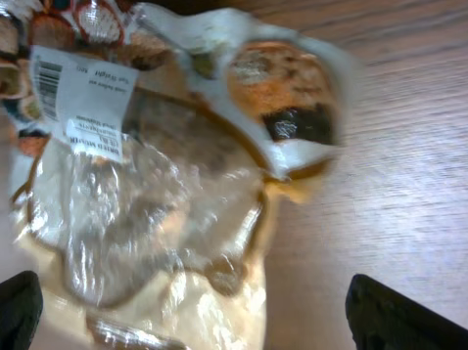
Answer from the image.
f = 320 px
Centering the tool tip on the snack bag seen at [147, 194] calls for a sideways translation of 2 cm left.
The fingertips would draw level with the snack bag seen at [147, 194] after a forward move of 5 cm.
